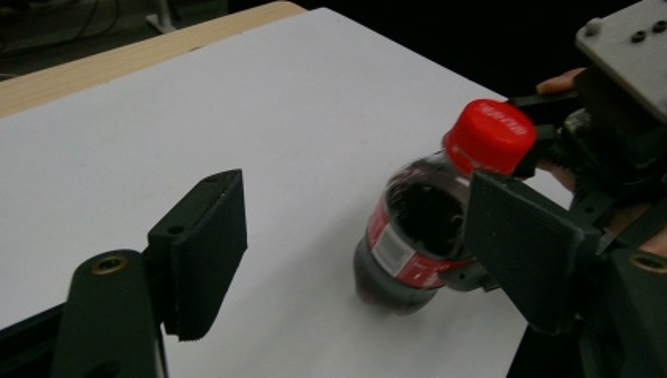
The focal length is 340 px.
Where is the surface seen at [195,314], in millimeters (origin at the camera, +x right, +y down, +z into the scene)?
(-30, 28, 76)

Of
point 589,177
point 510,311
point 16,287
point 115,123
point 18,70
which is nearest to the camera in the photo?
point 589,177

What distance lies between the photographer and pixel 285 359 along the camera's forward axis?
235 millimetres

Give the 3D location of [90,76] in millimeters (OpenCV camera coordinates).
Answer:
(-294, -136, 410)

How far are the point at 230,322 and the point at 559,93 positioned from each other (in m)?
0.257

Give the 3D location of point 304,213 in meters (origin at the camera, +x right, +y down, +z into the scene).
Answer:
(-0.025, 0.023, 0.317)

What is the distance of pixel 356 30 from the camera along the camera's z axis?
0.565 metres

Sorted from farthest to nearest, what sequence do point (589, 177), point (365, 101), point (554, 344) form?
1. point (365, 101)
2. point (554, 344)
3. point (589, 177)

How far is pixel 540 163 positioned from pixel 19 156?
16.56 inches

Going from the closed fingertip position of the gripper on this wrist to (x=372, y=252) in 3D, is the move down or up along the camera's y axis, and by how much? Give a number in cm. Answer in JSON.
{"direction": "down", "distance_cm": 3.1}

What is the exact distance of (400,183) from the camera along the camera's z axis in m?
0.179

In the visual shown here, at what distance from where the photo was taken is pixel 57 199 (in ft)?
0.934

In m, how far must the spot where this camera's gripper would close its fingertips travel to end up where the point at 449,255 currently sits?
0.079

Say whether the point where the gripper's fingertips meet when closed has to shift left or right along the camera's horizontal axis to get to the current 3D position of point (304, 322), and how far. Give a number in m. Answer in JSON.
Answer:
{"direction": "left", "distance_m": 0.031}

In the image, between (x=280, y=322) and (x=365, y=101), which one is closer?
(x=280, y=322)

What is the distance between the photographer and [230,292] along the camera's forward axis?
25.9cm

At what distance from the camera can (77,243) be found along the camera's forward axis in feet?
0.865

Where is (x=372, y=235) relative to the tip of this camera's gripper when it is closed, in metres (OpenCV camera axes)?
(0.013, 0.021, 0.085)

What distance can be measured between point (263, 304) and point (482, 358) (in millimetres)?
170

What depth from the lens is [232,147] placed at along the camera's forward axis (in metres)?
0.355

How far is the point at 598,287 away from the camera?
2.67 inches

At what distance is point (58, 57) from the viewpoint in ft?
4.010

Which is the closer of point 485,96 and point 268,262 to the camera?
point 268,262

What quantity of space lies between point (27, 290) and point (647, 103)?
0.362m

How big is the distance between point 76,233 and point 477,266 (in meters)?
0.293

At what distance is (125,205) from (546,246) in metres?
0.313
